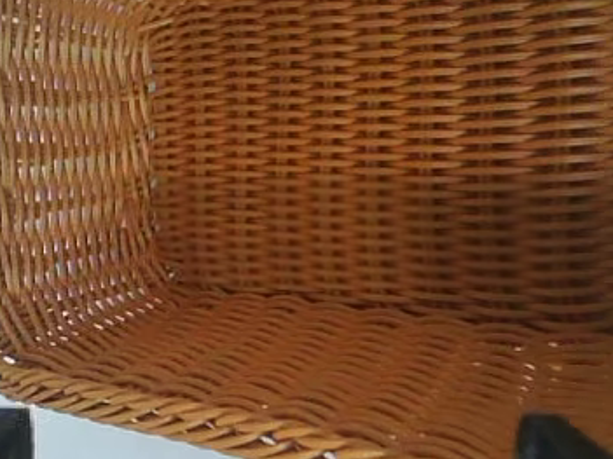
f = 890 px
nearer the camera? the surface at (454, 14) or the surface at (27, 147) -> the surface at (454, 14)
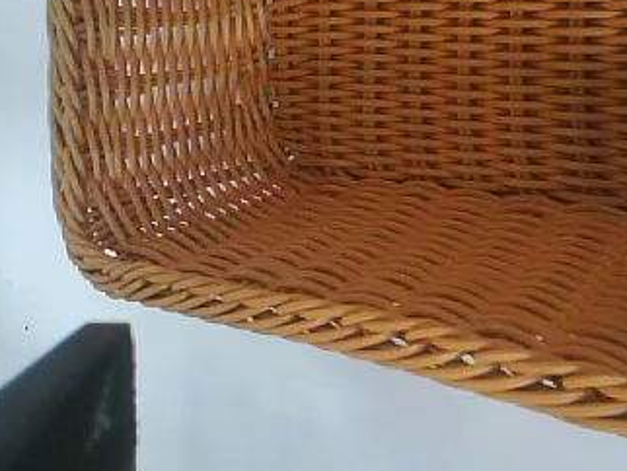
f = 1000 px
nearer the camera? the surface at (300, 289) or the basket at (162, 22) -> the surface at (300, 289)
